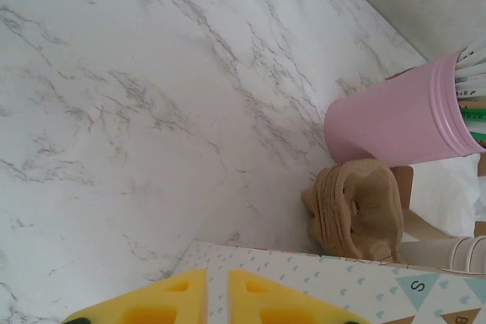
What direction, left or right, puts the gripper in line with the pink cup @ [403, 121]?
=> right
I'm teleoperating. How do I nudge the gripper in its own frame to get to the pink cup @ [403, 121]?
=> right: 192 mm / down: 37 mm / forward: 267 mm
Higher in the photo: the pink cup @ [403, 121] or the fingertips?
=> the pink cup @ [403, 121]
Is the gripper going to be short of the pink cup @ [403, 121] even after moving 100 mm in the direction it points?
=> yes
